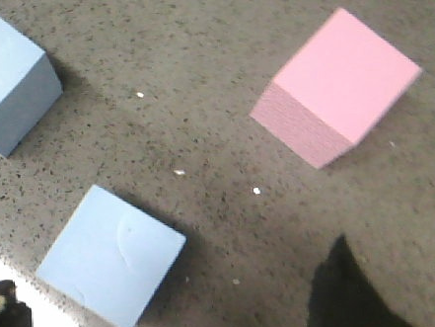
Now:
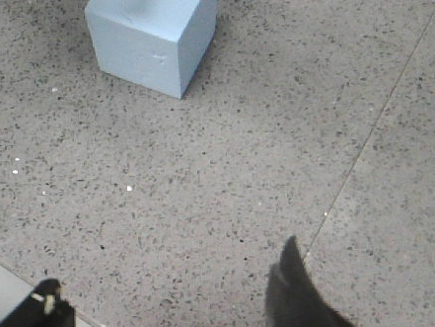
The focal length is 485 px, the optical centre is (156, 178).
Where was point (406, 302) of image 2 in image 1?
out of view
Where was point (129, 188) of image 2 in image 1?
out of view
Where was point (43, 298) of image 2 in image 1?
on the gripper
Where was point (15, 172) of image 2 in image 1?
out of view
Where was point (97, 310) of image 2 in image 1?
out of view
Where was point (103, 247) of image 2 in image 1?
out of view
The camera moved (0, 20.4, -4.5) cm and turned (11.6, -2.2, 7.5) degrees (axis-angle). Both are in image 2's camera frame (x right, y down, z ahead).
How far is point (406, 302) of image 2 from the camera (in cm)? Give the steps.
Same point in image 1: out of view, so can't triangulate
Estimated depth ≈ 26.3 cm
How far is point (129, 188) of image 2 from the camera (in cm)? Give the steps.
Same point in image 1: out of view, so can't triangulate
Estimated depth ≈ 29.8 cm
